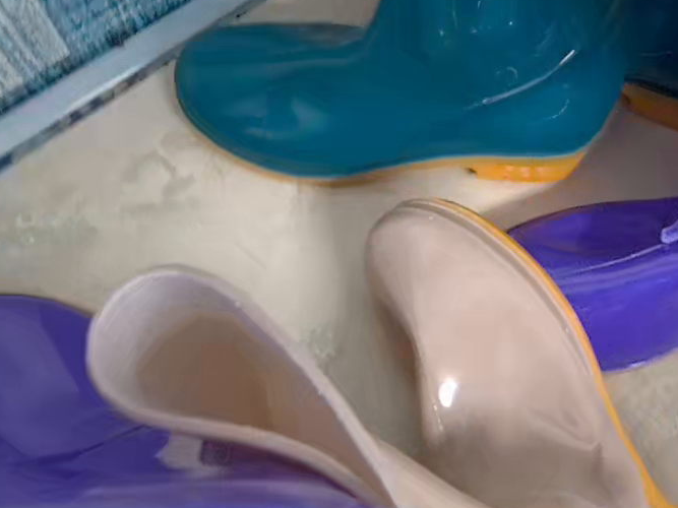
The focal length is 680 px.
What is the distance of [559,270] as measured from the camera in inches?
13.44

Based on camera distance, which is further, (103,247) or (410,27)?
(103,247)

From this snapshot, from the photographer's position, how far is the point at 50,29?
410 mm

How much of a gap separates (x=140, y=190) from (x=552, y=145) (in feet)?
0.755

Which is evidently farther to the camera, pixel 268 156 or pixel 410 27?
pixel 268 156

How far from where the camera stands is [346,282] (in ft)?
1.247

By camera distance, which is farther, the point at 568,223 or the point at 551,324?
the point at 568,223

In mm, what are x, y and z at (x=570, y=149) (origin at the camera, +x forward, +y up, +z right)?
(365, 55, 130)

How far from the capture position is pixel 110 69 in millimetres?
435

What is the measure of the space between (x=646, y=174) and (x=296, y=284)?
219mm

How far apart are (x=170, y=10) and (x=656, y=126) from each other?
0.322 meters

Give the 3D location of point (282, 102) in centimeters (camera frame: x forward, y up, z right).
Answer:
(36.4, 7.7, -2.9)

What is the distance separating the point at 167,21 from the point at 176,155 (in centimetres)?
9.8

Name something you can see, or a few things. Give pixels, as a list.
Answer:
- beige boot (542, 492)

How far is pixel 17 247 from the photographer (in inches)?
15.44

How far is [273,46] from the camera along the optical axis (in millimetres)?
363

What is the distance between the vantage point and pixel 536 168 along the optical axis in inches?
15.00

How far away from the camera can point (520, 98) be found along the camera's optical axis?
333mm
